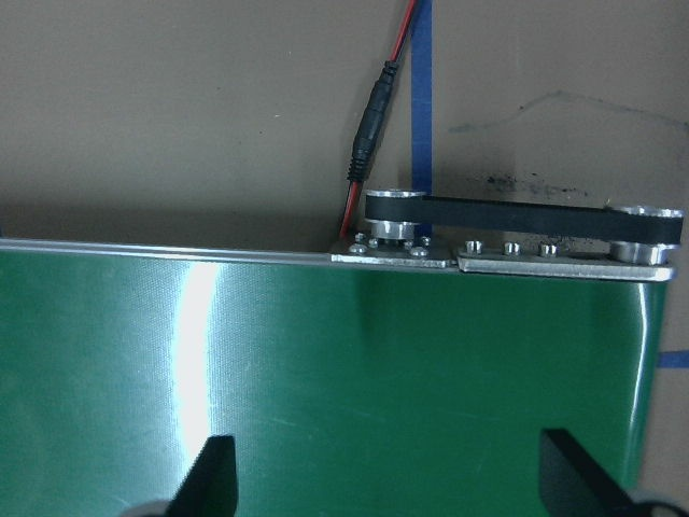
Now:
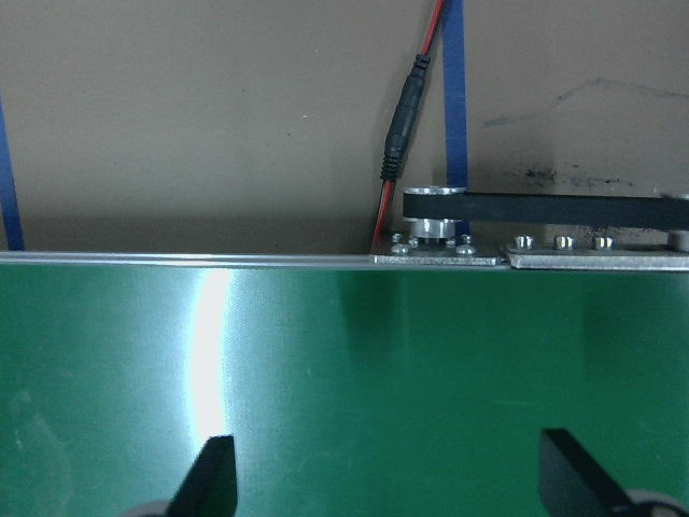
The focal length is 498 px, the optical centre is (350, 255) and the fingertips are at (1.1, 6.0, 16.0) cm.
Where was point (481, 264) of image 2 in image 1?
[432, 266]
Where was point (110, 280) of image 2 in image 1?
[99, 271]
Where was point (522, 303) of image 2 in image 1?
[469, 304]
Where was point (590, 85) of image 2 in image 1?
[551, 97]
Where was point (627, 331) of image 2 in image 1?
[565, 335]
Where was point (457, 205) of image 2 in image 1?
[415, 208]
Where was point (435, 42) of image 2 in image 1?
[403, 50]
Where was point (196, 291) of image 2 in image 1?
[181, 284]
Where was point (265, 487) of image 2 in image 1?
[255, 486]
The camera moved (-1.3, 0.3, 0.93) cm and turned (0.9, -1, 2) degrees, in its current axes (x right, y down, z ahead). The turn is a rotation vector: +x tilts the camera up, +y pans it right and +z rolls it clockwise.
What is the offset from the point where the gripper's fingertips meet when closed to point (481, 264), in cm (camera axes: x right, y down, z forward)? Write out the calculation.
In image 1: (432, 266)
Lens distortion: small
With the camera's turn undone = (432, 266) rotated by (-0.9, 1, -2) degrees = (441, 271)
Shift in x = 441 − 481 = -40 px
Pixels from centre = 441 − 350 = 91 px
Depth = (focal length × move right − pixels from centre × move ahead) / shift = (498 × (-1.3) − 91 × 0.93) / (-40) = (-647.4 − 84.63) / (-40) = -732.03 / (-40) = 18.3 cm
Right of the camera = (x − centre x) × depth / focal length = (481 − 350) × 18.3 / 498 = 4.8 cm
Down from the camera = (y − centre y) × depth / focal length = (264 − 255) × 18.3 / 498 = 0.3 cm
From the fingertips = (right, down, depth) − fingertips = (4.8, 0.3, 18.3) − (1.1, 6.0, 16.0) = (3.7, -5.7, 2.3) cm
Between the fingers? no
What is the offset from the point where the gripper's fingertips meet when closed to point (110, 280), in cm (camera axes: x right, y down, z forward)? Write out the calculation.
In image 1: (99, 271)
Lens distortion: small
With the camera's turn undone = (99, 271) rotated by (-0.9, 1, -2) degrees = (110, 287)
Shift in y = 287 − 280 = 7 px, too small to triangulate
Depth ≈ 20.2 cm
Right of the camera = (x − centre x) × depth / focal length = (110 − 350) × 20.2 / 498 = -9.7 cm
Down from the camera = (y − centre y) × depth / focal length = (280 − 255) × 20.2 / 498 = 1.0 cm
From the fingertips = (right, down, depth) − fingertips = (-9.7, 1.0, 20.2) − (1.1, 6.0, 16.0) = (-10.8, -5.0, 4.2) cm
Between the fingers? no
